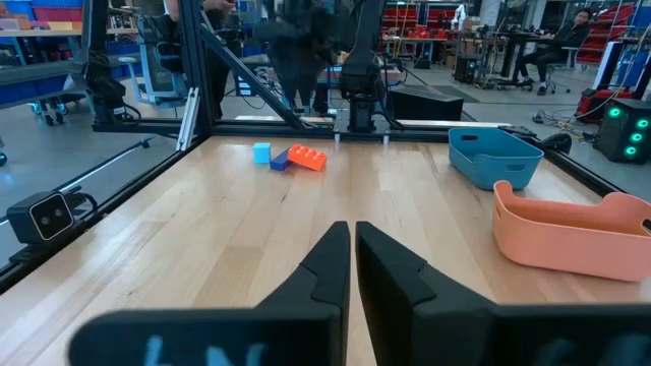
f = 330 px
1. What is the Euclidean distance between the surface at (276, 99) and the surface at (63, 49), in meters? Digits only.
3.955
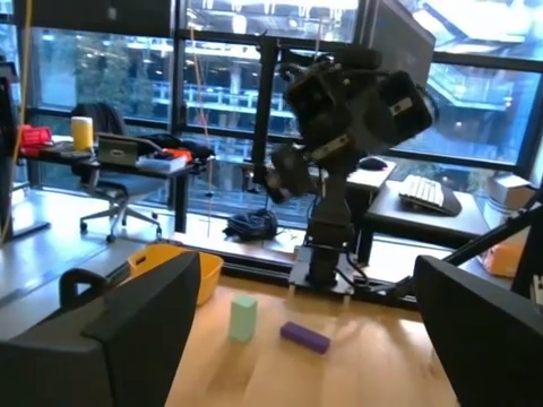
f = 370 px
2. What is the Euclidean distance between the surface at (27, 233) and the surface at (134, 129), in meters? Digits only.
1.359
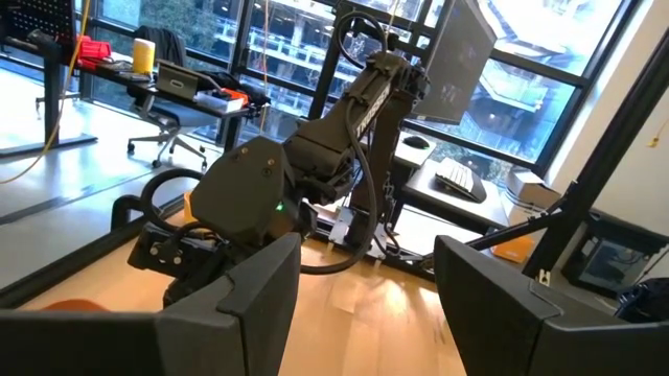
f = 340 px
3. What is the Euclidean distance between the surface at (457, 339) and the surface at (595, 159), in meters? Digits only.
0.668
